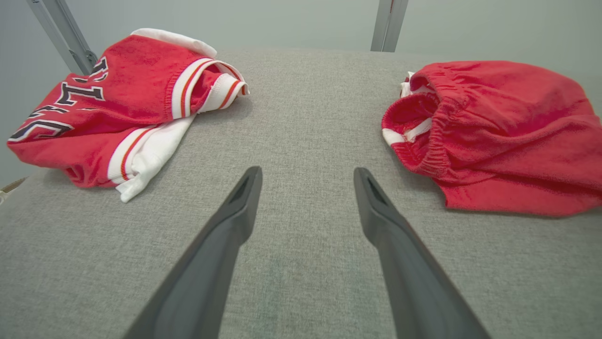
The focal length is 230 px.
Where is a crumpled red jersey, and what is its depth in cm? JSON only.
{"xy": [117, 104], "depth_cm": 20.2}
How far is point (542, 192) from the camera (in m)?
0.157
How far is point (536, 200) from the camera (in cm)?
15.6
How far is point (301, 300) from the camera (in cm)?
13.3
